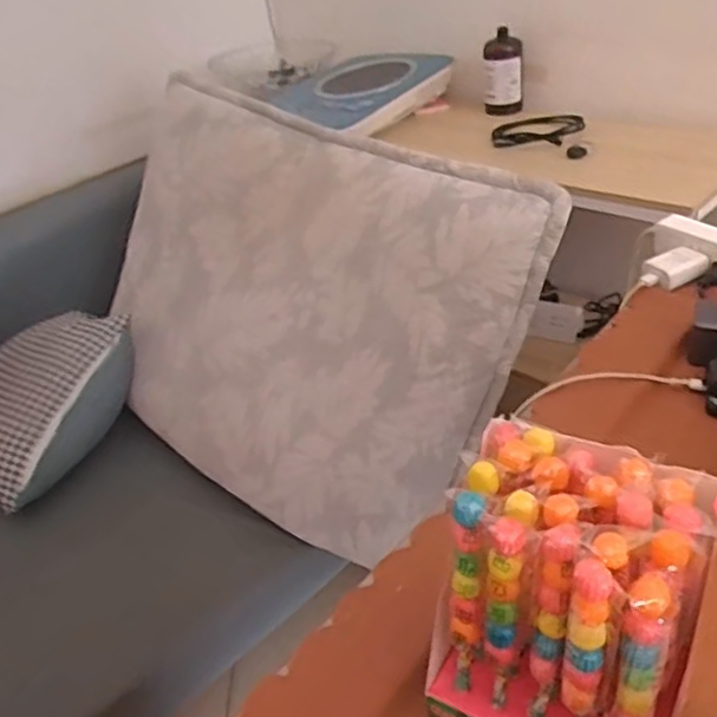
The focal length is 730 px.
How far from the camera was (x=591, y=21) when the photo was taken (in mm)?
1307

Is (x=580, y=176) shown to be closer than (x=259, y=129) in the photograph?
Yes

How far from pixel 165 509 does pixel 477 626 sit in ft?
2.956

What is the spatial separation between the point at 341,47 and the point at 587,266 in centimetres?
71.8

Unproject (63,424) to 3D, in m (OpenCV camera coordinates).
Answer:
(-0.510, 0.114, 1.272)

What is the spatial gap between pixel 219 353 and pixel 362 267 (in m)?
0.320

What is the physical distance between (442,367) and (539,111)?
69.9 centimetres

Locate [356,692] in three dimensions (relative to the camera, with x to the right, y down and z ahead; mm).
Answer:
(-2, 222, 487)

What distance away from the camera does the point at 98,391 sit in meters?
1.295

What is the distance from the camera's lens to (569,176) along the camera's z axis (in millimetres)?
1134

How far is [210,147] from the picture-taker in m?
1.309

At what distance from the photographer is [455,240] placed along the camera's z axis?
0.982m

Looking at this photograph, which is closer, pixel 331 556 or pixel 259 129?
pixel 331 556

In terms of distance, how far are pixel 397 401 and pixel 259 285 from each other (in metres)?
0.332

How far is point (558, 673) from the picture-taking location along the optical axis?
0.373m

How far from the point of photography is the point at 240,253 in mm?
1197

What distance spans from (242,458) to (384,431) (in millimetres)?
231

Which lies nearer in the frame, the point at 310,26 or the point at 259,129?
the point at 259,129

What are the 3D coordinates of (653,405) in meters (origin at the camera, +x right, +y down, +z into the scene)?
(0.279, 0.045, 0.688)

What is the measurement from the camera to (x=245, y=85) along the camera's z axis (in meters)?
1.532

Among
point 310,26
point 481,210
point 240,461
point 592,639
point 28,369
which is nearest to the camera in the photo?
point 592,639

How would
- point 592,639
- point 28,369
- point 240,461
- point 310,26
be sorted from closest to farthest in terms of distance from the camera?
point 592,639 → point 240,461 → point 28,369 → point 310,26

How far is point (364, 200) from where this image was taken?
42.81 inches
